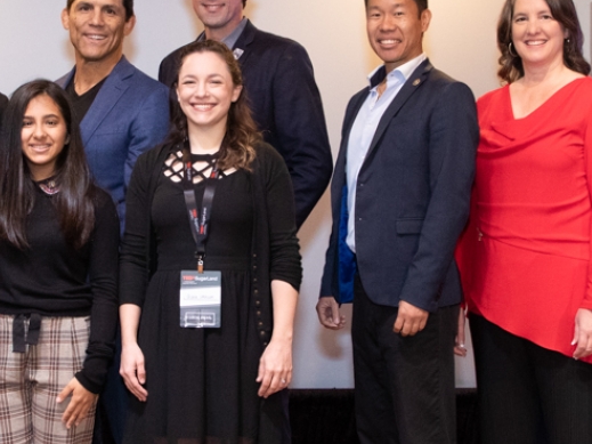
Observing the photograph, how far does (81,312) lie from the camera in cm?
309

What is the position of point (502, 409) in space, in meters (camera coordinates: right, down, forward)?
(0.59, 0.54, 3.48)

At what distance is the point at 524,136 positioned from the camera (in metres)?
3.34

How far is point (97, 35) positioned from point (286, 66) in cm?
67

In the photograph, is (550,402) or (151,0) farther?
(151,0)

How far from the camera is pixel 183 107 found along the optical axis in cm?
307

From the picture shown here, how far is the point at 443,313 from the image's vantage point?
3365mm

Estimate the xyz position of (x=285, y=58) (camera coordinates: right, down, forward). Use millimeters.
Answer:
(-36, -531, 3770)

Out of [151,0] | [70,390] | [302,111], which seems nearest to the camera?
[70,390]

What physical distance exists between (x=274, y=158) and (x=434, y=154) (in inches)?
18.4

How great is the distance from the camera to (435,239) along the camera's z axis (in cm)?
324

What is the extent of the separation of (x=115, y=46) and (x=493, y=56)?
7.02ft

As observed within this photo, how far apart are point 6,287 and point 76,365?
287 mm

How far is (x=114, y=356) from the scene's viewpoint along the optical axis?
3.21 metres

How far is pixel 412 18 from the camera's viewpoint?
3433 millimetres

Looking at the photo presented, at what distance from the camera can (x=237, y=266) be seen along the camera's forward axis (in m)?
3.05

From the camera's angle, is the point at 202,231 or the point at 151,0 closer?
the point at 202,231

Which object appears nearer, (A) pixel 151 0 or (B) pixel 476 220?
(B) pixel 476 220

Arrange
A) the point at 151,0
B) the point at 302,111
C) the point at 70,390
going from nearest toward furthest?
the point at 70,390, the point at 302,111, the point at 151,0

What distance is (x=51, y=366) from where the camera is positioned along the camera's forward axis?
3.04 metres

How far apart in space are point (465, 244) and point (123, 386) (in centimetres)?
111

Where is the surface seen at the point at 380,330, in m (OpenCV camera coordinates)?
(0.24, 0.31, 3.40)

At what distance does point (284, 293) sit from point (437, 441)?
2.23 feet
